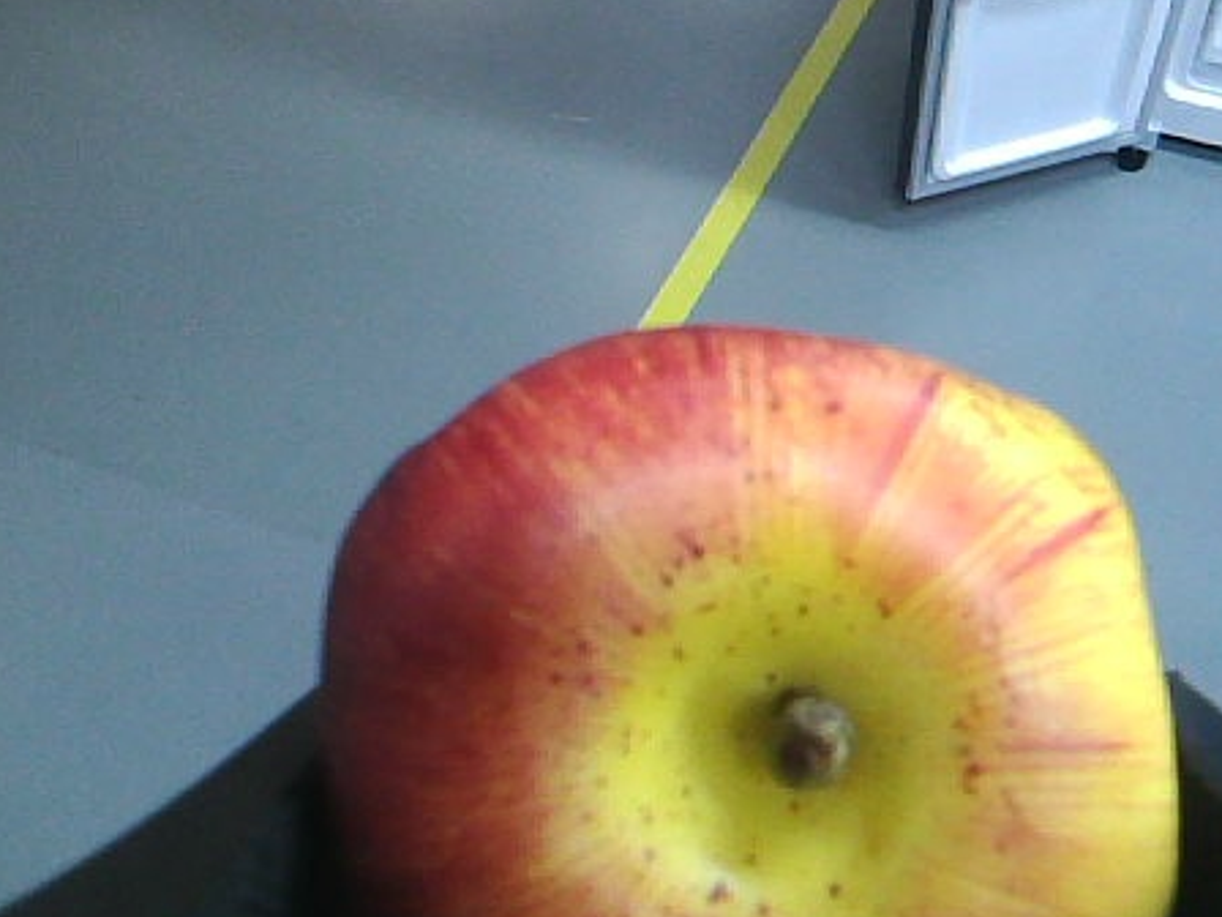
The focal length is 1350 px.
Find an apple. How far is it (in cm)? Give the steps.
Position in the image: (746, 713)
Endpoints: (323, 724), (1171, 724)
Size in pixels = 1171 - 323 = 848 px
Actual size ≈ 6.4 cm
Depth = focal length * actual size / size in pixels = 1350 * 6.4 / 848 = 10.2 cm
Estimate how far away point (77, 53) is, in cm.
215.8
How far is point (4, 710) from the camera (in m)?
1.408
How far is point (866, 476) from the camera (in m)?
0.102
